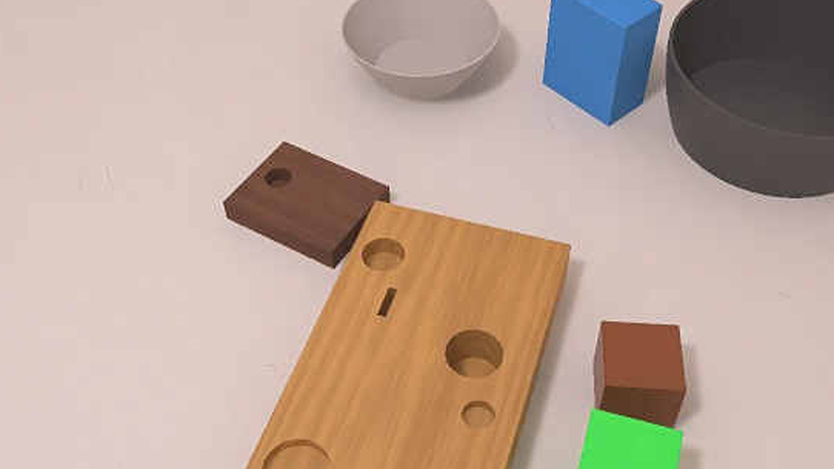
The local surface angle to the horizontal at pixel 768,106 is 0°.
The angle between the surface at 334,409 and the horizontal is 0°.
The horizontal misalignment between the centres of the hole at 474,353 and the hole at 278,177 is 16 cm.
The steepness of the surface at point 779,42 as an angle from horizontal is 74°.
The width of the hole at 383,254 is 2 cm.
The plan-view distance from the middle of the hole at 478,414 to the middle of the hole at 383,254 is 10 cm.
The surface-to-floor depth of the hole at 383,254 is 1 cm.
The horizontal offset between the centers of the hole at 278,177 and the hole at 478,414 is 19 cm.
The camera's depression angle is 49°.
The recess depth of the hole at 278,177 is 1 cm.
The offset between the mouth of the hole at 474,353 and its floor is 2 cm.
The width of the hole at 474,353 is 3 cm.
